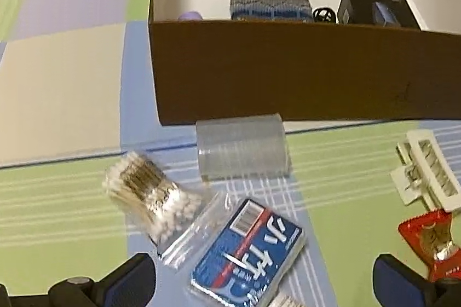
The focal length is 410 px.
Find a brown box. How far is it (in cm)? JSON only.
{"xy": [330, 76], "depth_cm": 32.8}
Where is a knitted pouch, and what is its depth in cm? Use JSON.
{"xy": [269, 2], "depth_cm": 43.0}
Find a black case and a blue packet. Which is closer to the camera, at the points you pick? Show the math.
Black case: pixel (377, 11), depth ≈ 41.8 cm
Blue packet: pixel (248, 261), depth ≈ 27.0 cm
Comparison: 27.0 < 41.8
Closer: blue packet
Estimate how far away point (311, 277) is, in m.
0.30
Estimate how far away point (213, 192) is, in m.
0.33
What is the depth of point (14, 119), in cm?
33.9
